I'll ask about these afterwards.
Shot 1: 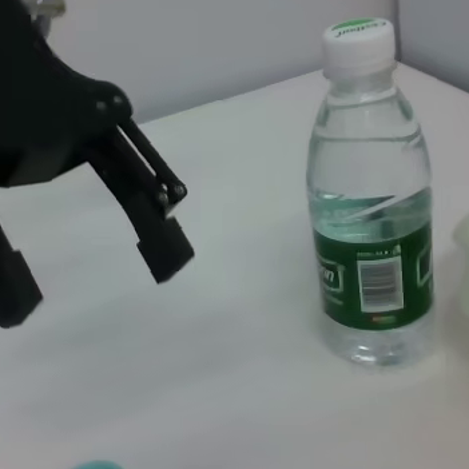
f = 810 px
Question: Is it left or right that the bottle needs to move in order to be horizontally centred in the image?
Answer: Left

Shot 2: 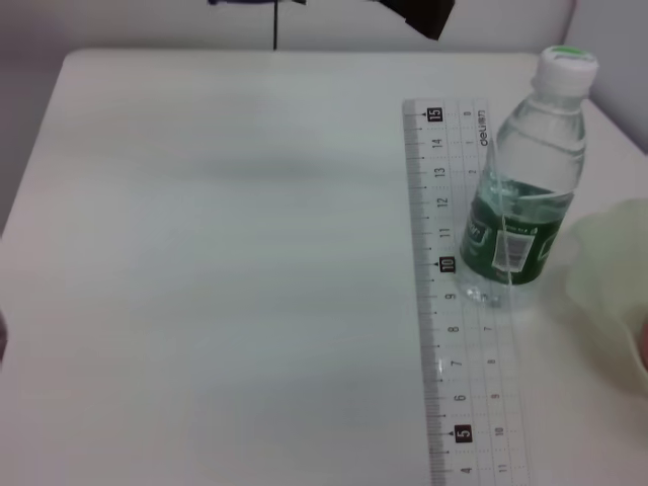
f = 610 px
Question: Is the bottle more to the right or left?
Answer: Right

